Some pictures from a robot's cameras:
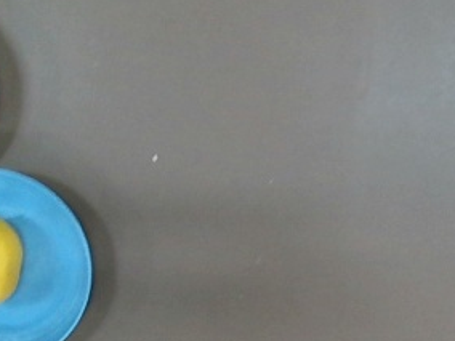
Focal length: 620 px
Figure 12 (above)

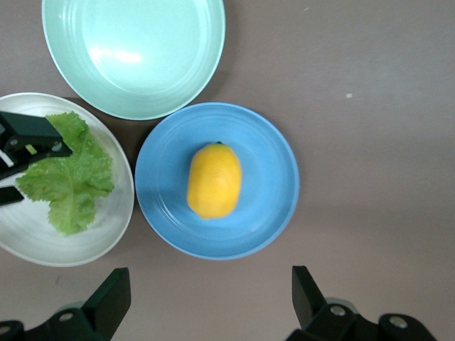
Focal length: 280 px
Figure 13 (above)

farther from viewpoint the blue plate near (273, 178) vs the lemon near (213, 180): The blue plate.
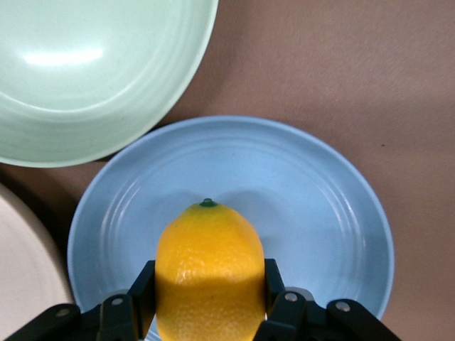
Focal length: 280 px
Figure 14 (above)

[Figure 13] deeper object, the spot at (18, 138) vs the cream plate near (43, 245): The cream plate near (43, 245).
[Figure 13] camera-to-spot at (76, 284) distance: 40.6 cm.
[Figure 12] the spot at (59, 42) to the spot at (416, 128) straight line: 35.9 cm.
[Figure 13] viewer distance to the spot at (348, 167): 34.0 cm.
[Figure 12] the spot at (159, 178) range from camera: 64.1 cm.
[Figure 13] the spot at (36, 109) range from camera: 32.6 cm.
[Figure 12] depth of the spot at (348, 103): 60.1 cm.
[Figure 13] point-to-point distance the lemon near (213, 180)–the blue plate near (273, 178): 8.7 cm.
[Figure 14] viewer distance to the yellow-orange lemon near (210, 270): 12.1 cm.
